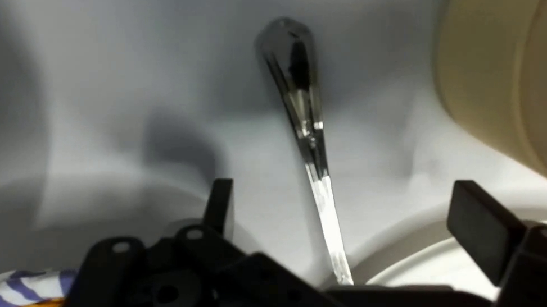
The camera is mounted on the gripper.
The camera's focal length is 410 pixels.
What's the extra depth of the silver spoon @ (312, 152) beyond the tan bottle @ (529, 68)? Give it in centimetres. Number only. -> 5.6
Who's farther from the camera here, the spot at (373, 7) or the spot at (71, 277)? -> spot at (373, 7)
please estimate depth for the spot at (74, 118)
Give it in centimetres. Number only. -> 15.5
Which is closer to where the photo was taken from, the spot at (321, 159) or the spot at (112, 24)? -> spot at (112, 24)
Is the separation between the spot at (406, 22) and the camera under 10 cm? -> No
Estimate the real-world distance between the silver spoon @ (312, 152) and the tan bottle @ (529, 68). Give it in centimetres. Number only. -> 8.2
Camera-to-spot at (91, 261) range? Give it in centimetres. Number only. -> 10.1
